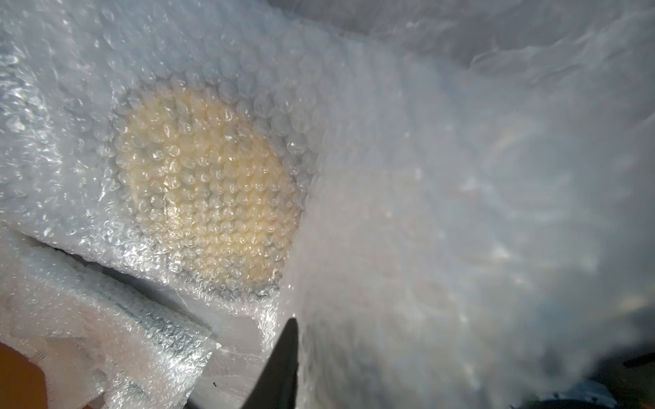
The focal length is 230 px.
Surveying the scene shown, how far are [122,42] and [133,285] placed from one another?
0.835 ft

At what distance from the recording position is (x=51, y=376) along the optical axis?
355mm

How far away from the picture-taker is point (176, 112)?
0.123 m

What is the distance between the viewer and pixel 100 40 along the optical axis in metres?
0.114

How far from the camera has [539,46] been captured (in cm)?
8.9

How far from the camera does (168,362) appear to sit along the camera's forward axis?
0.242m

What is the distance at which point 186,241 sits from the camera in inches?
6.47

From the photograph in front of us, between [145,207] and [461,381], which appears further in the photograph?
[145,207]

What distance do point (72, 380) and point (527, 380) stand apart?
1.864 ft

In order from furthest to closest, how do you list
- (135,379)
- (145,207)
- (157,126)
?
(135,379) → (145,207) → (157,126)

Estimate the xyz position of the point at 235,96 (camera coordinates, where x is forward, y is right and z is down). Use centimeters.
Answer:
(11.7, -4.4, -5.0)

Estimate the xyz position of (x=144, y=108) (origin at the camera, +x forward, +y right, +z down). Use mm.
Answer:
(125, -96, -47)

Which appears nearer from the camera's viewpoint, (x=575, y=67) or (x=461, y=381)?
(x=575, y=67)

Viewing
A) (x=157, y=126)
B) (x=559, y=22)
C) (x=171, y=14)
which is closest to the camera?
(x=559, y=22)

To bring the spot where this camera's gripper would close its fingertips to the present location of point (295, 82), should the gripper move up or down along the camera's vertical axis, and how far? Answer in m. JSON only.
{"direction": "up", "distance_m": 0.104}

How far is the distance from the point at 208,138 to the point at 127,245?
0.133 meters

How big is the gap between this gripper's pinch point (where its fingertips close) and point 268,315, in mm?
123

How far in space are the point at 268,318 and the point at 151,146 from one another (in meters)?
0.155

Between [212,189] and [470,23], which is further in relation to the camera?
[212,189]

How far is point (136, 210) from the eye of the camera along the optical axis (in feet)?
0.536

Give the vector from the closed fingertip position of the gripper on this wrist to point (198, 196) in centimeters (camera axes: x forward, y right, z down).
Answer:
(5.2, -8.0, -5.4)

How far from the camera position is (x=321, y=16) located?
4.01 inches

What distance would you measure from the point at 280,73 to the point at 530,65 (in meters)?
0.106

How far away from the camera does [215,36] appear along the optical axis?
0.110 metres

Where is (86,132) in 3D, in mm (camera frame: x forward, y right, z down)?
(138, -141, -39)

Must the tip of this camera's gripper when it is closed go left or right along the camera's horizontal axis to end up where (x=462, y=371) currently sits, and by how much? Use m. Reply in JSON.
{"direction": "right", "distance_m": 0.070}

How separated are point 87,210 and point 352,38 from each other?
217 millimetres
